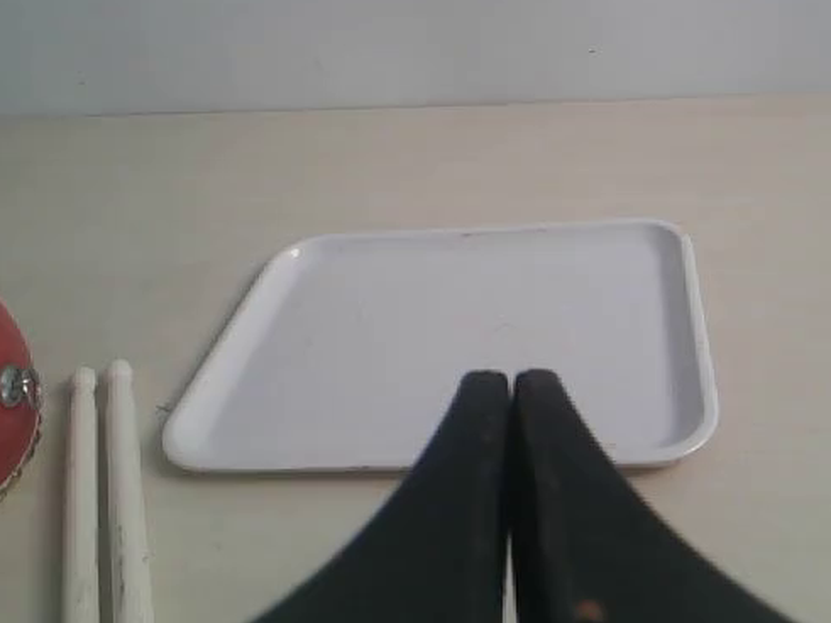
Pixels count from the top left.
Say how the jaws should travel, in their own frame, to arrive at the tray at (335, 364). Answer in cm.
Left 8.7 centimeters / down 16.2 centimeters / forward 28.4 centimeters.
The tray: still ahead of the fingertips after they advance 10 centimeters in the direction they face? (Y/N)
Y.
